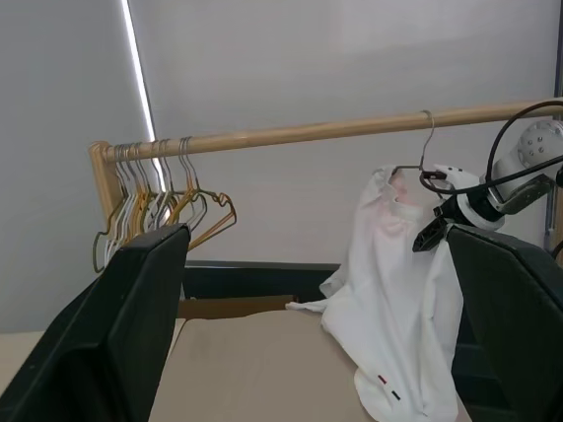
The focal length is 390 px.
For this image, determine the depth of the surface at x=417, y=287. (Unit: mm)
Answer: 530 mm.
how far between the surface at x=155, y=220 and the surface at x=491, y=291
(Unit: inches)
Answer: 25.0 in.
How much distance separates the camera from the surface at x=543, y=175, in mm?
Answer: 400 mm.
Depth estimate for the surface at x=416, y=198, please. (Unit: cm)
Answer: 59.8 cm.
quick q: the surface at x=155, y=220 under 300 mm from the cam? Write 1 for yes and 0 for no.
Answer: 0
